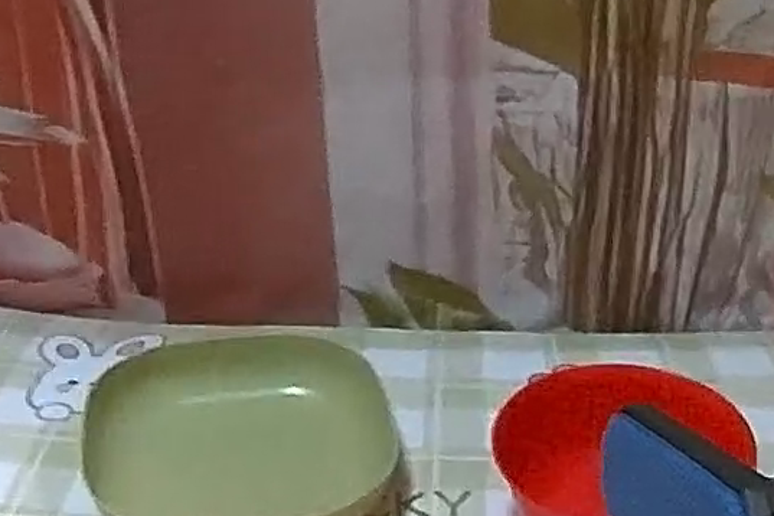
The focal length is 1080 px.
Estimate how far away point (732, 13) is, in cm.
50.5
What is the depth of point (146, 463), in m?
0.471
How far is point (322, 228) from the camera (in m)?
0.600
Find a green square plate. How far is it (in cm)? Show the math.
Location: (244, 460)
Opposite edges: (81, 465), (396, 426)
Size in the image = √((396 − 81)² + (465 − 426)²) = 317 px
Physical size ≈ 14.0 cm
Distance = focal length × physical size ÷ size in the image = 1080 × 14.0 ÷ 317 = 47.7 cm
